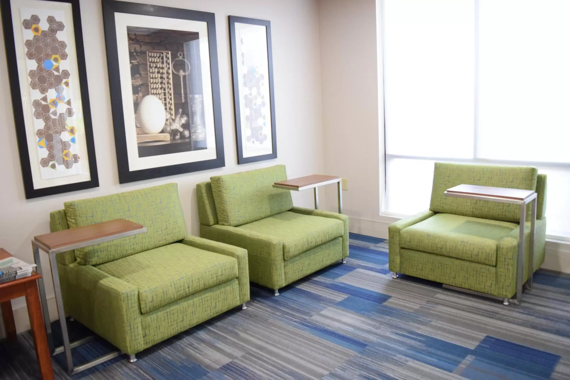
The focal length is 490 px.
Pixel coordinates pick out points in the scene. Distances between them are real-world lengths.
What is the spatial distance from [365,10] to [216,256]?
2.71 m

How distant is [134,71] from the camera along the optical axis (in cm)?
341

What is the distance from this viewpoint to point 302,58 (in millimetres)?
4691

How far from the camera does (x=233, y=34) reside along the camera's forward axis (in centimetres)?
399

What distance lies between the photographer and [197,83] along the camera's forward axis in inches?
148

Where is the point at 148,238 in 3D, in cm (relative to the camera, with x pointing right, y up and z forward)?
(-91, -33, 326)

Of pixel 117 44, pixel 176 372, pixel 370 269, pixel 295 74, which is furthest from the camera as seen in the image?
pixel 295 74

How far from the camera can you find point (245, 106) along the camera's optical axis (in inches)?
164

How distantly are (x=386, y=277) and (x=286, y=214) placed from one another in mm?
962

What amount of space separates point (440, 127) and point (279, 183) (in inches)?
59.4

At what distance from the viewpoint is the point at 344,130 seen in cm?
479

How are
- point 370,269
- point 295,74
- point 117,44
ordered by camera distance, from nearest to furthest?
point 117,44 < point 370,269 < point 295,74

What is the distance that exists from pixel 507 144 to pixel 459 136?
405mm

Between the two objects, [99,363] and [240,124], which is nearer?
[99,363]

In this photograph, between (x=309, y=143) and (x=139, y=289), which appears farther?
(x=309, y=143)

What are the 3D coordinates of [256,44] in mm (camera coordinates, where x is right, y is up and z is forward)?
(-242, 1253, 4203)

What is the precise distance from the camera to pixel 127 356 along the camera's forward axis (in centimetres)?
273

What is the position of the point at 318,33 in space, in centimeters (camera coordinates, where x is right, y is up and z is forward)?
(33, 156, 484)

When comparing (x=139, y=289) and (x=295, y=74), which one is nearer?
(x=139, y=289)

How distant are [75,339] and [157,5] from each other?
2.31m

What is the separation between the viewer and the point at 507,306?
3.11m

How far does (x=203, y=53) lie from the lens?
3.79 meters

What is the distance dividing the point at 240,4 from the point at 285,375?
297 centimetres
